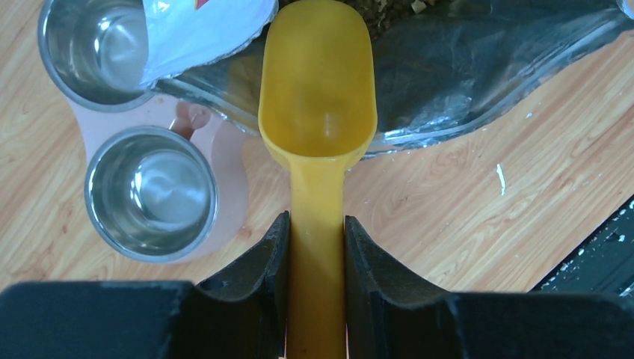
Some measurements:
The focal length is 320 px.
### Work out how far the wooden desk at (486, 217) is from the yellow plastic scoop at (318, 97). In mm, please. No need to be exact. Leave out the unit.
268

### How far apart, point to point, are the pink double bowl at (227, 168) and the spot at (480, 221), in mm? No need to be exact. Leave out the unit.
273

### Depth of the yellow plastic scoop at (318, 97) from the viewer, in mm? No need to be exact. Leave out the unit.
164

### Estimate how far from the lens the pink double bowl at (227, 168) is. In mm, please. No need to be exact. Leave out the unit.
327

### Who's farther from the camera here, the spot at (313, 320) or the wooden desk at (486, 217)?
wooden desk at (486, 217)

